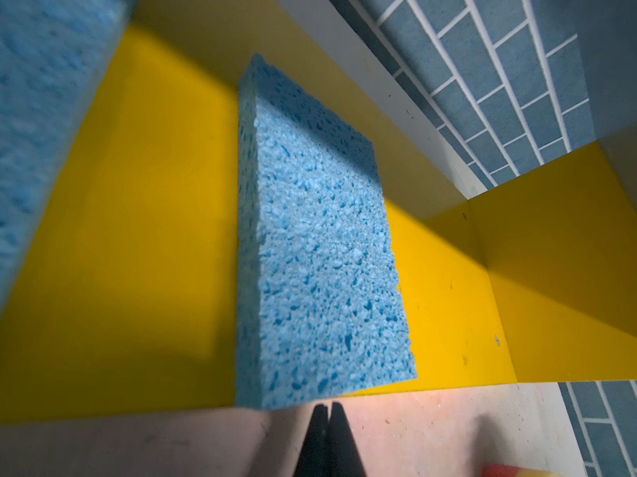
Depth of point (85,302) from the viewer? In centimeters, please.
6.4 centimeters.

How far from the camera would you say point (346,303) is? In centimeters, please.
9.4 centimeters.

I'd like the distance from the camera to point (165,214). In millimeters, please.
82 millimeters.

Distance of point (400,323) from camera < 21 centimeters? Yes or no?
Yes.

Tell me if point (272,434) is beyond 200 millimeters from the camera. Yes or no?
No.

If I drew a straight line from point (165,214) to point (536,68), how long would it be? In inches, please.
19.0 inches.

